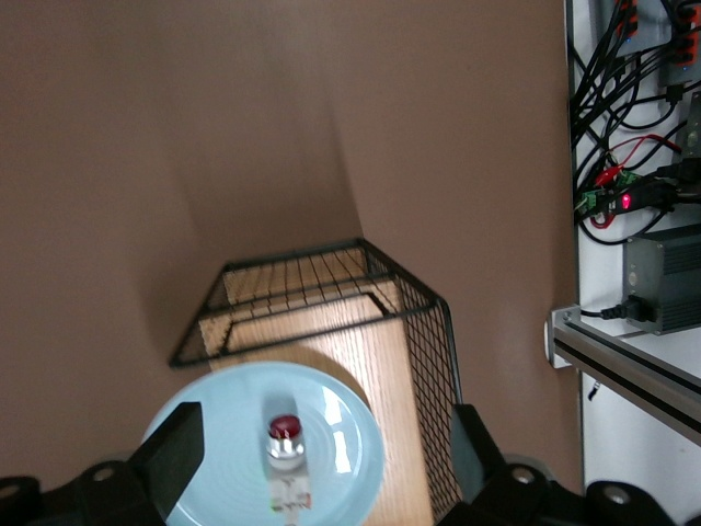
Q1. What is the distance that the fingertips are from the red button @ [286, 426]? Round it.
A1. 0.18 m, roughly.

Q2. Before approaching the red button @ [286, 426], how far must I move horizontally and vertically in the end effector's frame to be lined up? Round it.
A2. It's 0.04 m to the left and 0.08 m down in the gripper's frame.

